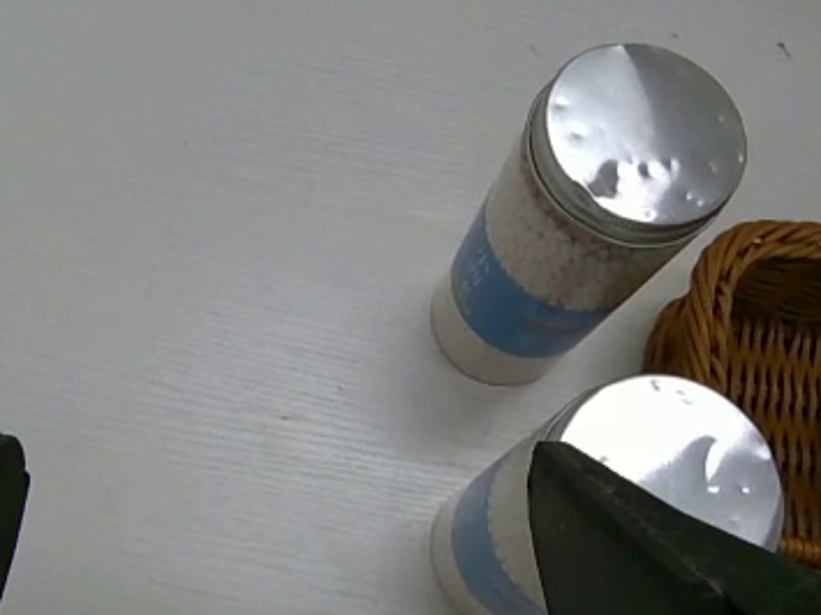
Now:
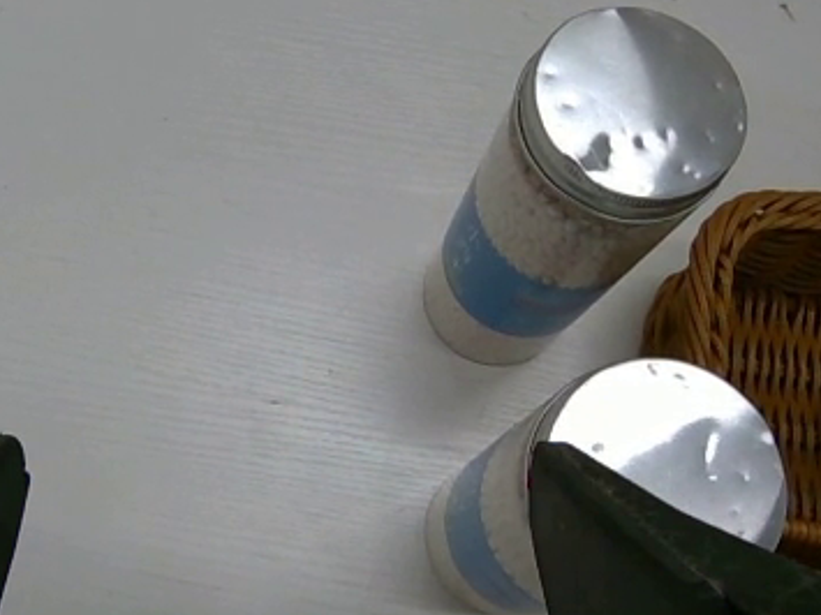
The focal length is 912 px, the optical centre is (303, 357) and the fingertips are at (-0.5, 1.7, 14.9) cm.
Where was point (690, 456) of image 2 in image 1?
[691, 470]
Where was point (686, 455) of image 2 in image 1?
[687, 469]
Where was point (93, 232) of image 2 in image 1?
[108, 249]
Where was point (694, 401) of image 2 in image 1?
[696, 417]
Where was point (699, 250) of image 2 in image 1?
[699, 277]
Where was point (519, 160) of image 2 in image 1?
[529, 186]
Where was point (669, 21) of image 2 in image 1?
[673, 58]
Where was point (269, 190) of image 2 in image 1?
[282, 212]
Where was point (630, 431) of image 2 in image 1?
[633, 447]
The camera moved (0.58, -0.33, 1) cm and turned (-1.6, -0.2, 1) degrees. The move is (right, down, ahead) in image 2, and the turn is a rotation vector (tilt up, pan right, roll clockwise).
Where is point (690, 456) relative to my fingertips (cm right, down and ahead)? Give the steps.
In image 1: (691, 470)
Lens distortion: small
Without the rotation = (691, 470) rotated by (1.6, 0.2, -1) degrees = (695, 438)
Parallax in y = 438 - 456 = -18 px
Pixels from centre = 438 - 357 = 81 px
Depth = (focal length · move down - pixels from centre · move ahead) / parallax = (912 · (-0.33) - 81 · 1) / (-18) = (-300.96 - 81) / (-18) = -381.96 / (-18) = 21.2 cm
Right of the camera = (x - centre x) · depth / focal length = (690 - 303) · 21.2 / 912 = 9.0 cm
Down from the camera = (y - centre y) · depth / focal length = (456 - 357) · 21.2 / 912 = 2.3 cm
From the fingertips = (right, down, depth) - fingertips = (9.0, 2.3, 21.2) - (-0.5, 1.7, 14.9) = (9.5, 0.6, 6.3) cm
If I closed now, would that point be between the fingertips? no
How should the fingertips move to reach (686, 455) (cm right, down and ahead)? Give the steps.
In image 1: (687, 469)
Lens distortion: small
Without the rotation = (687, 469) rotated by (1.6, 0.2, -1) degrees = (691, 437)
Parallax in y = 437 - 455 = -18 px
Pixels from centre = 437 - 357 = 80 px
Depth = (focal length · move down - pixels from centre · move ahead) / parallax = (912 · (-0.33) - 80 · 1) / (-18) = (-300.96 - 80) / (-18) = -380.96 / (-18) = 21.2 cm
Right of the camera = (x - centre x) · depth / focal length = (686 - 303) · 21.2 / 912 = 8.9 cm
Down from the camera = (y - centre y) · depth / focal length = (455 - 357) · 21.2 / 912 = 2.3 cm
From the fingertips = (right, down, depth) - fingertips = (8.9, 2.3, 21.2) - (-0.5, 1.7, 14.9) = (9.4, 0.6, 6.3) cm
If I closed now, would that point be between the fingertips? no
